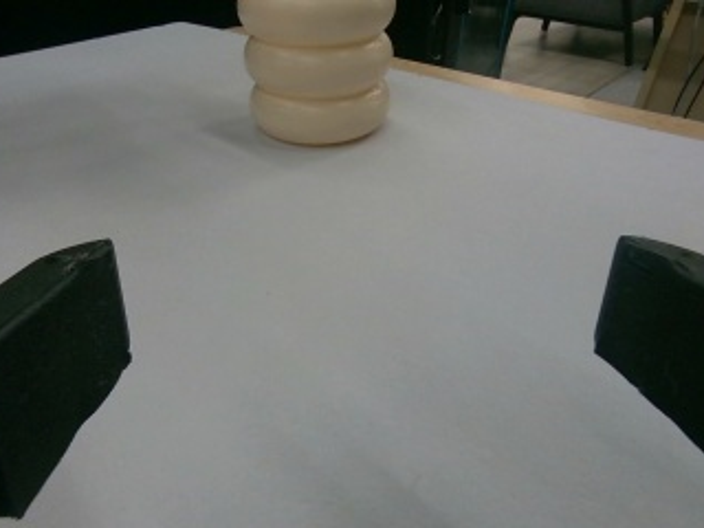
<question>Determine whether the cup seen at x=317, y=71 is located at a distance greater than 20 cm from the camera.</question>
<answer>Yes.</answer>
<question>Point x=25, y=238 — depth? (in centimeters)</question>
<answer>Its depth is about 24.3 cm.</answer>
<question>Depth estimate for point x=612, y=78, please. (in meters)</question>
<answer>2.642 m.</answer>
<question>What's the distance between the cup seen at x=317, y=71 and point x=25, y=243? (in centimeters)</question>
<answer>They're about 19.4 cm apart.</answer>
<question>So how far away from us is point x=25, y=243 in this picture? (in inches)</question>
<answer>Its depth is about 9.5 in.</answer>
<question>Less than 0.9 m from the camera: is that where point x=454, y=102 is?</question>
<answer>Yes.</answer>
